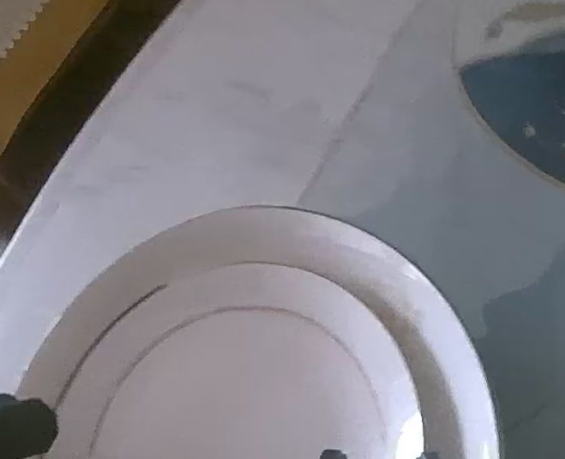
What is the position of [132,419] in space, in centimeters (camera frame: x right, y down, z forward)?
(-5.2, 6.2, 20.5)

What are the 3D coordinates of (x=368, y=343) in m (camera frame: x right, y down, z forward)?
(0.024, 0.032, 0.179)

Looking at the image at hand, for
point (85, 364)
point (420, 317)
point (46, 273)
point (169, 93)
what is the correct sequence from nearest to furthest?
point (420, 317) < point (85, 364) < point (46, 273) < point (169, 93)

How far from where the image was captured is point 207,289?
0.701 feet

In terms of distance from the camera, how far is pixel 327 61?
1.117ft

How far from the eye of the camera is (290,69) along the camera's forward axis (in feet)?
1.149

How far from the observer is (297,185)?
29.8 centimetres

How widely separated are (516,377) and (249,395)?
0.092 m

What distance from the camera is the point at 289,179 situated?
0.302m

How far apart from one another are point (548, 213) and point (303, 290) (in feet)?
0.351

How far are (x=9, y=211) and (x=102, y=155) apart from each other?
5.369 ft

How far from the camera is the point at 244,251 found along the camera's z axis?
0.696 ft

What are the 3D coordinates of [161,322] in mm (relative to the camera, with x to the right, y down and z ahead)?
(-42, 31, 216)

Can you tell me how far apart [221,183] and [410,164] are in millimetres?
97

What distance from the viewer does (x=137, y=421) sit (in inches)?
8.03

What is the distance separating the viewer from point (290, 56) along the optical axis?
35.8 centimetres

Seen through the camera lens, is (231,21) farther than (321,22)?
Yes

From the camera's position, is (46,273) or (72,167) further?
(72,167)

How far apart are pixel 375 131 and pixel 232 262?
0.118 m

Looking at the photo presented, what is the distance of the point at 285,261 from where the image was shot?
0.204 meters

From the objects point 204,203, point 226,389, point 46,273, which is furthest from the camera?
point 46,273

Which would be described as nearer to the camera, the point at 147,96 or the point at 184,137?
the point at 184,137

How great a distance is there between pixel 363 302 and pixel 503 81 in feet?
0.509
